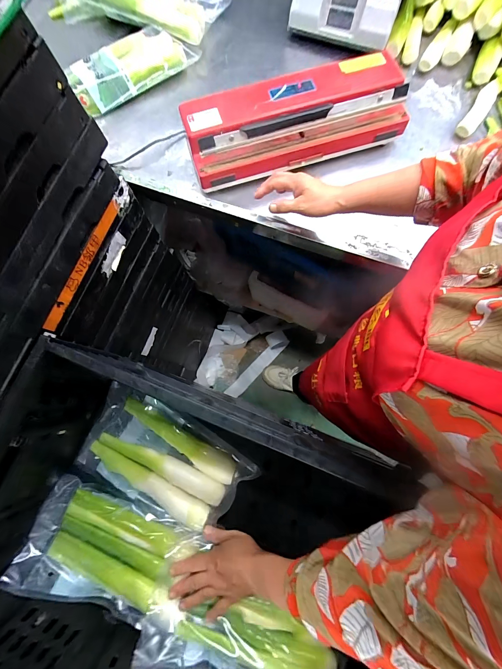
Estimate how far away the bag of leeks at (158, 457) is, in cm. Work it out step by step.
Opposite edges: (94, 424), (233, 503)
Real size ≈ 29.8 cm
Size in the image = √((233 - 94)² + (503 - 424)²) = 160 px
Focal length ≈ 270 px
Depth = focal length × real size / size in the image = 270 × 29.8 / 160 = 50.3 cm
